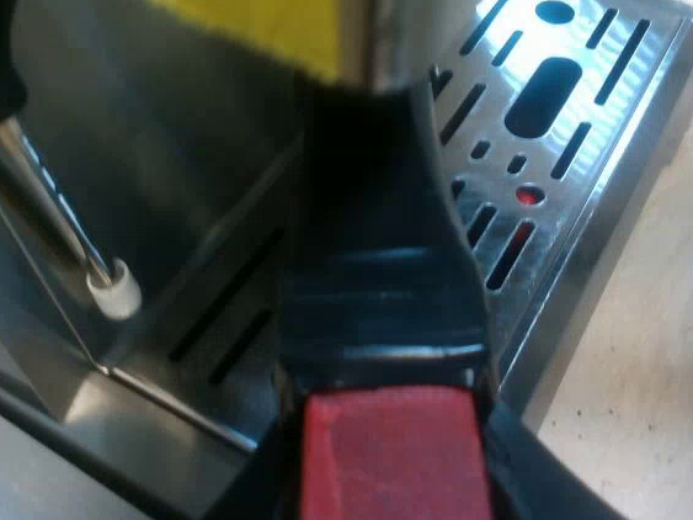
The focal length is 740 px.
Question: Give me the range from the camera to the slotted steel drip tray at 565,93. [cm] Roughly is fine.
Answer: Around 33cm.

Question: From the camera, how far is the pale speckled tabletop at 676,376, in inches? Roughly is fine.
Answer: Roughly 12in from the viewpoint.

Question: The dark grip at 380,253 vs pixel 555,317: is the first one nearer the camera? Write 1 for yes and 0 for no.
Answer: 1

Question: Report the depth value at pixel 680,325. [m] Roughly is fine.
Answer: 0.32m from the camera.

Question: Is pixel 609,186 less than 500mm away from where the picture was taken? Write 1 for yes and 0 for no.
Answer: 1

